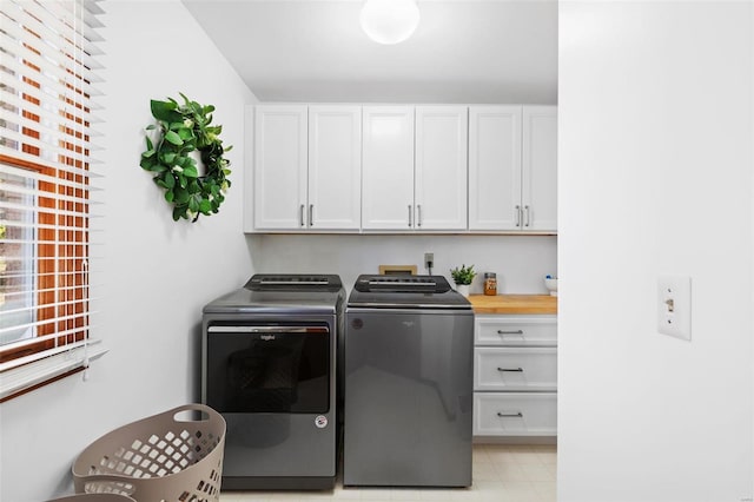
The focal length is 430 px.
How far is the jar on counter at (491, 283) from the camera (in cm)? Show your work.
Edges: (490, 271), (490, 295)
Real size: about 17.4 cm
Apparent size = 295 - 271 = 24 px
Distance = focal length * real size / apparent size = 430 * 17.4 / 24 = 311.7 cm
